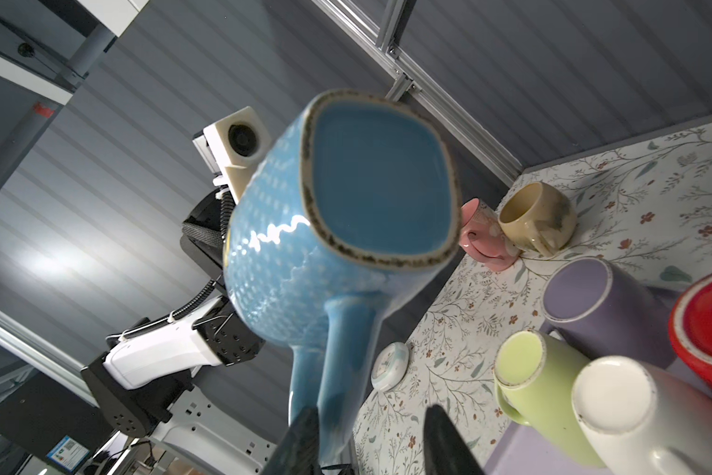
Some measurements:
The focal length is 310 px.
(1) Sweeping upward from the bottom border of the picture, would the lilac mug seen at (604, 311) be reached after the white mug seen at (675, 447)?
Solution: yes
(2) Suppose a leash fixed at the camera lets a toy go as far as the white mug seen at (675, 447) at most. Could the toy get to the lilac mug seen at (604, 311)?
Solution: no
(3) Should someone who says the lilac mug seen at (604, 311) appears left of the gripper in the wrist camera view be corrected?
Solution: yes
